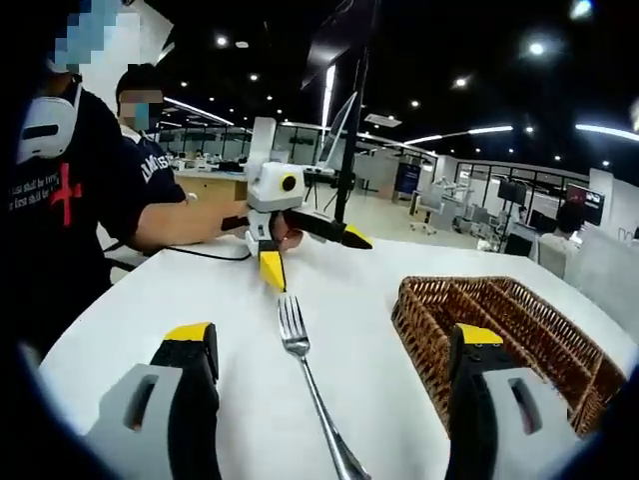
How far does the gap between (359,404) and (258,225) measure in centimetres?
23.4

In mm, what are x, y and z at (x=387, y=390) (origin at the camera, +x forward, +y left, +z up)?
(145, -51, -141)

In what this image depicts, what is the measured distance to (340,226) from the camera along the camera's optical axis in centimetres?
31.1

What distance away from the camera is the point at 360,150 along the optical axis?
5.646 m

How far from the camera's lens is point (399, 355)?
0.188 metres

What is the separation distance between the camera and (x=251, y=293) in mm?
253

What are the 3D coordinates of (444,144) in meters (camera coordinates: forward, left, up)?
(5.084, -3.323, 2.572)

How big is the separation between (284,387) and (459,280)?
0.838 ft

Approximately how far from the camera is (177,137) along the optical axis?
4.899m

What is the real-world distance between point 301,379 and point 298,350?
0.034 meters

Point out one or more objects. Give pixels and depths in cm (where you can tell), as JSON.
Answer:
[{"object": "basket", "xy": [419, 320], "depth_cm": 18.1}, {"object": "black cable", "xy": [200, 254]}, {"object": "fork", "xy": [300, 350], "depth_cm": 18.0}, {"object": "person", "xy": [60, 190]}]

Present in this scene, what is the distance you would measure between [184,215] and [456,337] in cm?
41.3

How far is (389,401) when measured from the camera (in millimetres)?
133

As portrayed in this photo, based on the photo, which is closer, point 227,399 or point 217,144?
point 227,399

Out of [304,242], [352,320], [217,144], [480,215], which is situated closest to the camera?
[352,320]

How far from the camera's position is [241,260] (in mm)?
330

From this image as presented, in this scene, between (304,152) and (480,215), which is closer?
(480,215)

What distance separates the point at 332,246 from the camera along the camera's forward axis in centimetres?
46.8
